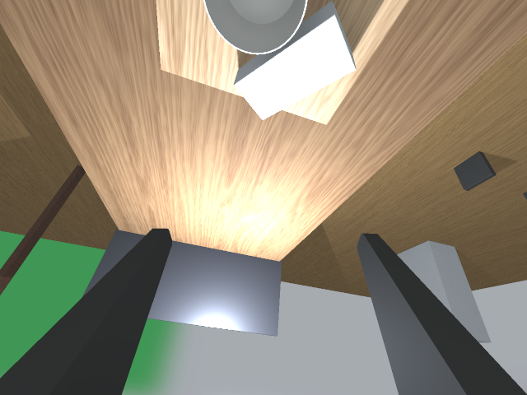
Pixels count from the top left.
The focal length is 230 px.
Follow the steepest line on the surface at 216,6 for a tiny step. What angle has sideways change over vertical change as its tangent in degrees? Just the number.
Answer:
7
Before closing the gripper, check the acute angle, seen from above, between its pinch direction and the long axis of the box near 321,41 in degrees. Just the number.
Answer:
36
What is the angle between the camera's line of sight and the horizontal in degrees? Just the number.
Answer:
34
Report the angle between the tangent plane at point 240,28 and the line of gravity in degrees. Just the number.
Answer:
10
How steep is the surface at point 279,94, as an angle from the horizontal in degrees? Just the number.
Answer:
0
